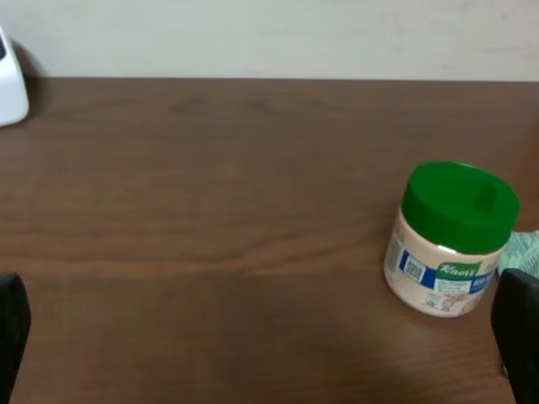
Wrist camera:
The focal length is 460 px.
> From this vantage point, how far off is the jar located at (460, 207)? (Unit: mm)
about 262 mm
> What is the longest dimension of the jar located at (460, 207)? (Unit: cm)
about 9.9 cm
